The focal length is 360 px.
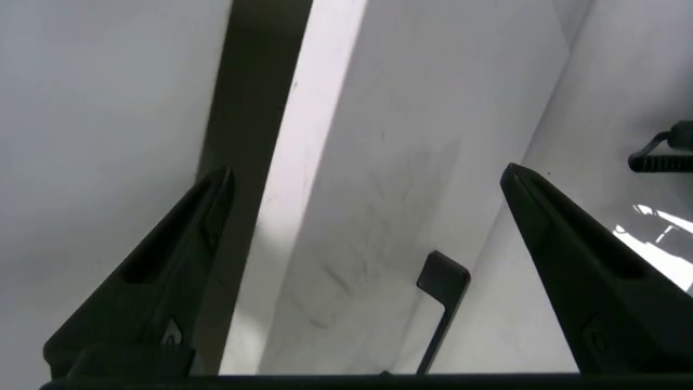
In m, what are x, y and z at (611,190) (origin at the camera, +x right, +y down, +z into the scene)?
(0.366, -0.017, 0.481)

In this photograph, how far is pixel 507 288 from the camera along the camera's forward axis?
56.0 centimetres

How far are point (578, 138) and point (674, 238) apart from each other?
0.171 metres

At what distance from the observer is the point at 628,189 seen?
47.0 cm

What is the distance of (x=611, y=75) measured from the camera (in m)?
0.470

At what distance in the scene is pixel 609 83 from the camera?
471mm

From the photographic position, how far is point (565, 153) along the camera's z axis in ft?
1.668

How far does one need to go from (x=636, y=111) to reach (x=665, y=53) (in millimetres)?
73

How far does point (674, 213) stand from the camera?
445mm

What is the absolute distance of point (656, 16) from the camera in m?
0.443

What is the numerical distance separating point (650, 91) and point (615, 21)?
0.352ft

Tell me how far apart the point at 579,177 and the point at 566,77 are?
16.5 cm

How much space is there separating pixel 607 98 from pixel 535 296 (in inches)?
11.83

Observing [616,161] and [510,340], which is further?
[510,340]

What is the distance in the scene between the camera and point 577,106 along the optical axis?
49.5 cm

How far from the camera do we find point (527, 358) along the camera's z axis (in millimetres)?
552

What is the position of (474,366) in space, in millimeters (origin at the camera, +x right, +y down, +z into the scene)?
(221, 279, 598)

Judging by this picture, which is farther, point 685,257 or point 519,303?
point 519,303

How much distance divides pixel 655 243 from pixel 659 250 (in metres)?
0.011

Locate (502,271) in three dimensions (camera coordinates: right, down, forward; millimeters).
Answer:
(246, 107, 549)
